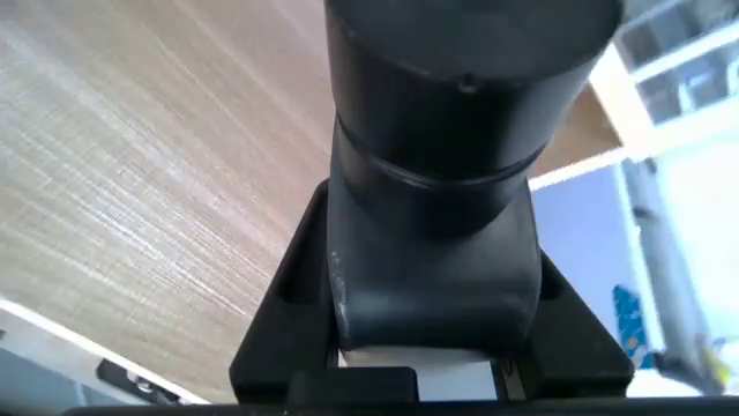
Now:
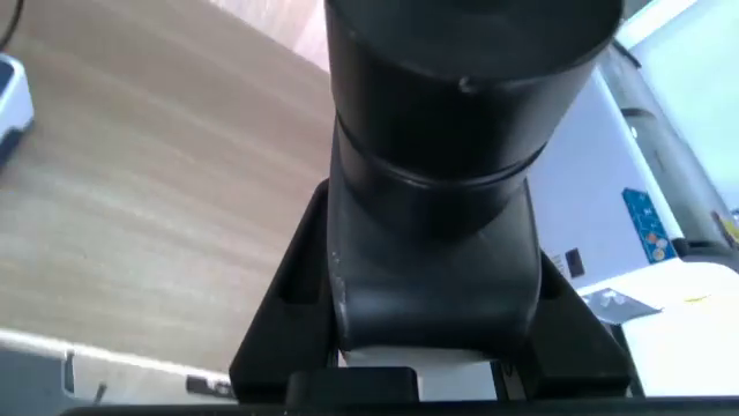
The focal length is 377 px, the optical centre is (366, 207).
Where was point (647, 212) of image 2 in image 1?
[632, 315]
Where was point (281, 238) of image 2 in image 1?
[281, 219]
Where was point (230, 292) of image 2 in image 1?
[199, 265]
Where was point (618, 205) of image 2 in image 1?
[605, 299]
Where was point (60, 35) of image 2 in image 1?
out of view
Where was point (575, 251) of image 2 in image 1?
hidden
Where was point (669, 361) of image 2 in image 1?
out of view
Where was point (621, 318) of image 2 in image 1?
hidden
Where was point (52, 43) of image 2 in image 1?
out of view
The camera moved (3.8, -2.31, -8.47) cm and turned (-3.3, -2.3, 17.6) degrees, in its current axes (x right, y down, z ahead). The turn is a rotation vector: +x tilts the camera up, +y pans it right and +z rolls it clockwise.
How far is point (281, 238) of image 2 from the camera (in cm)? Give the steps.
Match in image 1: (281, 219)
Lens distortion: small
Corrected for the turn = (281, 219) rotated by (3.3, 2.3, -17.6) degrees = (301, 220)
Parallax in x = 301 − 281 = 20 px
Pixels from centre = 301 − 366 = -65 px
Depth = (focal length × move right − pixels from centre × move ahead) ÷ parallax = (377 × 3.8 − (-65) × (-8.47)) ÷ 20 = (1432.6 − 550.55) ÷ 20 = 882.05 ÷ 20 = 44.1 cm
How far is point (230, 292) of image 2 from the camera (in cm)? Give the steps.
Match in image 1: (199, 265)
Lens distortion: small
Corrected for the turn = (199, 265) rotated by (3.3, 2.3, -17.6) degrees = (239, 287)
Parallax in x = 239 − 230 = 9 px, too small to triangulate
Depth ≈ 37.5 cm
